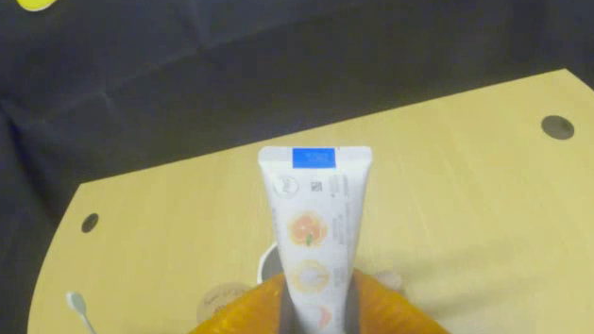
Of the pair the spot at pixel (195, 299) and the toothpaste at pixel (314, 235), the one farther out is the spot at pixel (195, 299).
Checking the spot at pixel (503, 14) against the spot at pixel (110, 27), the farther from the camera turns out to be the spot at pixel (110, 27).
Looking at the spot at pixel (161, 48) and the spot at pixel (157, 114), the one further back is the spot at pixel (157, 114).
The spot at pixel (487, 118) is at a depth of 385 millimeters.
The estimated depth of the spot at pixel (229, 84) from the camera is 514 millimeters.
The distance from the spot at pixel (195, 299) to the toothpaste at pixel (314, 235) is 286 millimeters.
